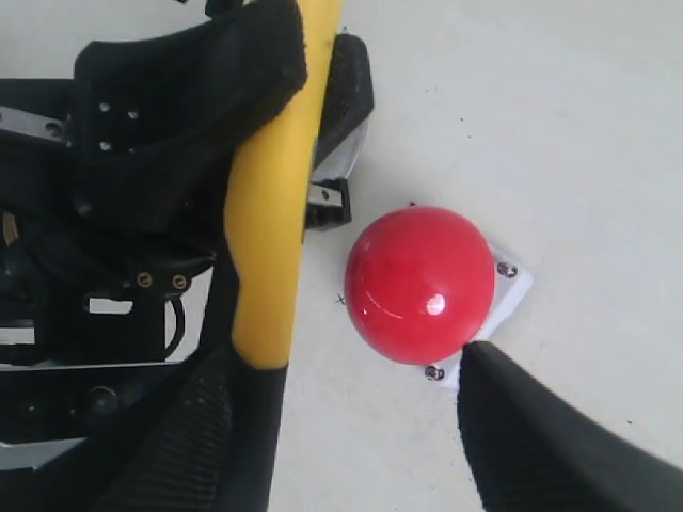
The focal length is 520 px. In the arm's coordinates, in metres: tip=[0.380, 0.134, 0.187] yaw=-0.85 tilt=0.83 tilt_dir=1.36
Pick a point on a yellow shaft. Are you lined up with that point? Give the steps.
Yellow shaft: at (272, 213)
Going straight down, the gripper lands at: (540, 388)
Offset right in the picture ~ -0.008 m
Offset up in the picture ~ 0.036 m
Picture right, in the arm's axes = (cos(yaw), sin(yaw)) = (cos(-0.85), sin(-0.85)) = (0.660, -0.751)
Picture up, in the arm's axes = (-sin(yaw), cos(yaw)) = (0.751, 0.660)
Move = offset right * picture right + offset up * picture up = -0.008 * (0.660, -0.751) + 0.036 * (0.751, 0.660) = (0.022, 0.030) m
Goal = tip + move = (0.380, 0.134) + (0.022, 0.030) = (0.402, 0.164) m
Distance to move = sqrt(0.022**2 + 0.030**2) = 0.037 m
Lined up (within 0.02 m)? 0.037 >= 0.02, so no
